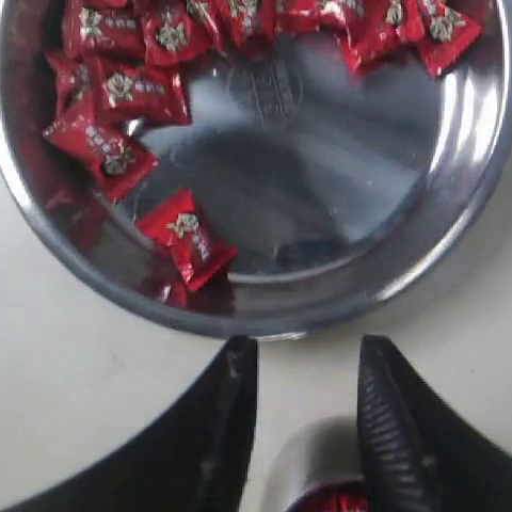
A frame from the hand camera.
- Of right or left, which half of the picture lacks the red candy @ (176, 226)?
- Right
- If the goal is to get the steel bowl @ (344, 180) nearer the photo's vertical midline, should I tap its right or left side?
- Right
